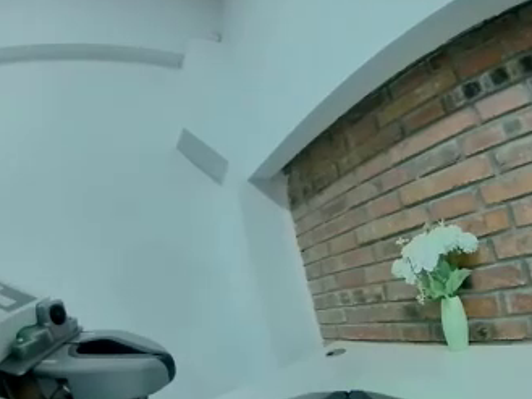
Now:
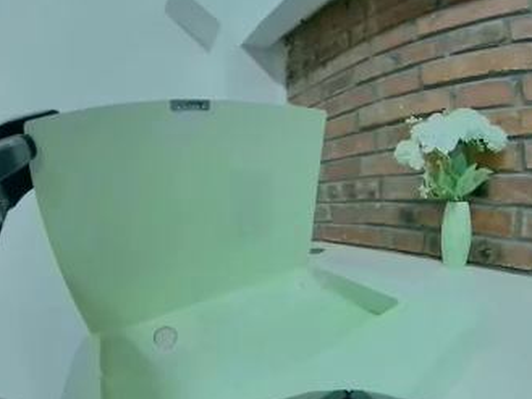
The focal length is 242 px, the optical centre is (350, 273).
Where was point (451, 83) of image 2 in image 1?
[425, 200]
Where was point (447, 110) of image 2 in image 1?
[426, 226]
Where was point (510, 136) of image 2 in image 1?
[479, 237]
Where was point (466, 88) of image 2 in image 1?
[437, 203]
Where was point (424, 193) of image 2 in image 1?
[421, 299]
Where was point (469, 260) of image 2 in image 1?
[471, 341]
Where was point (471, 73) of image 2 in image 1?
[439, 190]
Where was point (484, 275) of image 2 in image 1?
[484, 350]
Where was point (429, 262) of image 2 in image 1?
[437, 347]
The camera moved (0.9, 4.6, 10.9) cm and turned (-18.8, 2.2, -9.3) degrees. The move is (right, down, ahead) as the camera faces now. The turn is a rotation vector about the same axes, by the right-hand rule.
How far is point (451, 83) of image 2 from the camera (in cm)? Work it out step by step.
Same point in image 1: (425, 200)
Lens distortion: too large to triangulate
Depth by eye ≈ 36.8 cm
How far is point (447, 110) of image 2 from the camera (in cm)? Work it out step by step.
Same point in image 1: (426, 226)
Lens distortion: too large to triangulate
Depth by eye ≈ 39.0 cm
